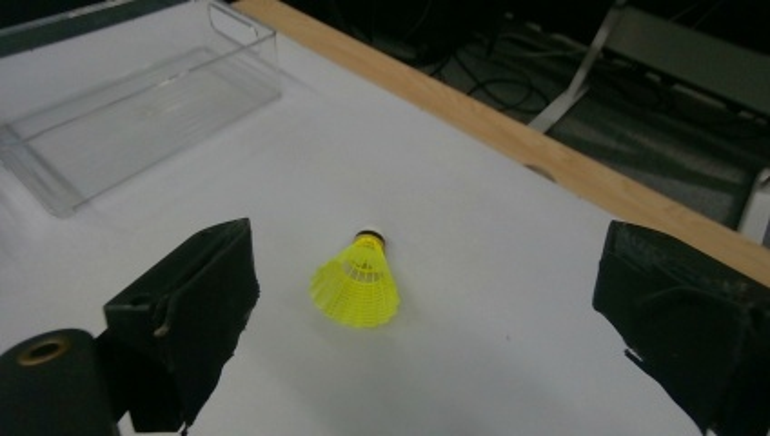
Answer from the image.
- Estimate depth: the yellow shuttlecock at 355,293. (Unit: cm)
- It's 30.2 cm away.
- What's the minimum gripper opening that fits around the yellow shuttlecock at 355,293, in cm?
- 5.7 cm
